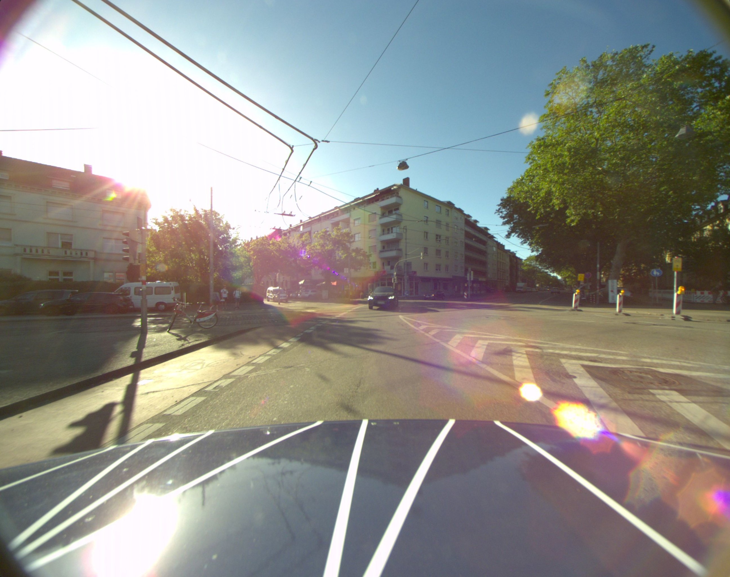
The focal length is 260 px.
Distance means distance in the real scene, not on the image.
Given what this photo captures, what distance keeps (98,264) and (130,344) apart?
122 ft

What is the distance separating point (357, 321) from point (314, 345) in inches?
209

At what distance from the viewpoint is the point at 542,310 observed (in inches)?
508

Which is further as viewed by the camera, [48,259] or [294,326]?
[48,259]

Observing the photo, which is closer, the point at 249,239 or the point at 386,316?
the point at 386,316

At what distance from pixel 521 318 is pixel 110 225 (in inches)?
1807

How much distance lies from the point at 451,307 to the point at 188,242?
25.6 metres

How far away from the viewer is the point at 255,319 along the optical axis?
1335 cm

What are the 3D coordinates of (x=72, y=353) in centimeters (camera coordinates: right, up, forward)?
(-704, -148, 615)

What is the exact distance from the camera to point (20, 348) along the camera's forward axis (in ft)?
21.5

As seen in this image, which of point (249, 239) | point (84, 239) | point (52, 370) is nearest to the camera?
point (52, 370)

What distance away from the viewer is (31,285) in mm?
18685

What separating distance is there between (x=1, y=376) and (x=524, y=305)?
19453 mm

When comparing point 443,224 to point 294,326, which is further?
point 443,224

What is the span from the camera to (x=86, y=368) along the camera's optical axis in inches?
204

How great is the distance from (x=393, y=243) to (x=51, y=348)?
35982 mm

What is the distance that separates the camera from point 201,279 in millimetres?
28149

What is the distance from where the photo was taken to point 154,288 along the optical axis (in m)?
18.9

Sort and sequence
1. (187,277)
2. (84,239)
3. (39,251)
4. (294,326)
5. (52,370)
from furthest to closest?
(84,239) → (39,251) → (187,277) → (294,326) → (52,370)

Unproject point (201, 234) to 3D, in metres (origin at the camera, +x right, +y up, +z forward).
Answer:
(-16.57, 5.71, 25.75)

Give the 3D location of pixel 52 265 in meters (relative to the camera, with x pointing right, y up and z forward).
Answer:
(-36.28, 2.97, 29.66)

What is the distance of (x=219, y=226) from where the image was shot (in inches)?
1030

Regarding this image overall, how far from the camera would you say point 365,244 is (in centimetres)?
4331
